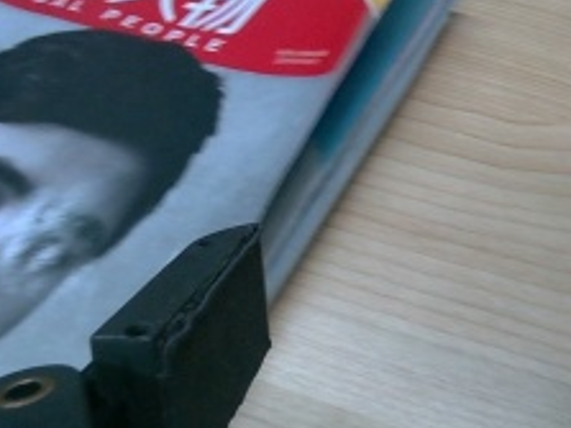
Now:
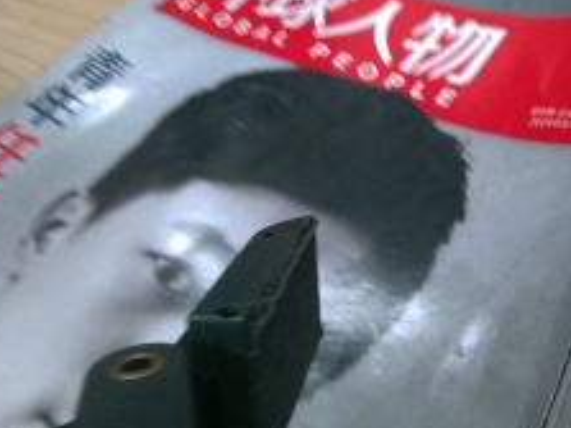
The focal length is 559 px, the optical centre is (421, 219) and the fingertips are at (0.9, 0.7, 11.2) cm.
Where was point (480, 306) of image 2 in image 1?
[218, 194]
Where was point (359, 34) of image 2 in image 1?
out of view
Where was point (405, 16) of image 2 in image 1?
out of view
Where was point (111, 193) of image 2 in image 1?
out of view
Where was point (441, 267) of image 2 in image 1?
[192, 169]
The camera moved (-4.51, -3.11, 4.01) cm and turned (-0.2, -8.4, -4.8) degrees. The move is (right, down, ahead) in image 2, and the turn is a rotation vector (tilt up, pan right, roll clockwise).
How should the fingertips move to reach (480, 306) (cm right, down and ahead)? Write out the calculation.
Same point in image 1: (218, 194)
Lens distortion: small
Corrected for the turn = (218, 194) rotated by (0.2, 8.4, 4.8) degrees = (309, 180)
Parallax in x = 309 - 480 = -171 px
Pixels from centre = 309 - 421 = -112 px
Depth = (focal length * move right - pixels from centre * move ahead) / parallax = (559 * (-4.51) - (-112) * 4.01) / (-171) = (-2521.09 - (-449.12)) / (-171) = -2071.97 / (-171) = 12.1 cm
Right of the camera = (x - centre x) * depth / focal length = (480 - 421) * 12.1 / 559 = 1.3 cm
Down from the camera = (y - centre y) * depth / focal length = (306 - 219) * 12.1 / 559 = 1.9 cm
From the fingertips = (right, down, depth) - fingertips = (1.3, 1.9, 12.1) - (0.9, 0.7, 11.2) = (0.4, 1.2, 0.9) cm
Would closing now pinch that exact spot? maybe
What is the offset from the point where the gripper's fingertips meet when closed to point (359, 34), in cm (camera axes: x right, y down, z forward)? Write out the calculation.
Same point in image 1: out of view, so can't triangulate
Estimated depth ~ 18.3 cm
Right of the camera = (x - centre x) * depth / focal length = (359 - 421) * 18.3 / 559 = -2.0 cm
Down from the camera = (y - centre y) * depth / focal length = (34 - 219) * 18.3 / 559 = -6.1 cm
From the fingertips = (right, down, depth) - fingertips = (-2.0, -6.1, 18.3) - (0.9, 0.7, 11.2) = (-2.9, -6.8, 7.1) cm
Would closing now pinch that exact spot? no
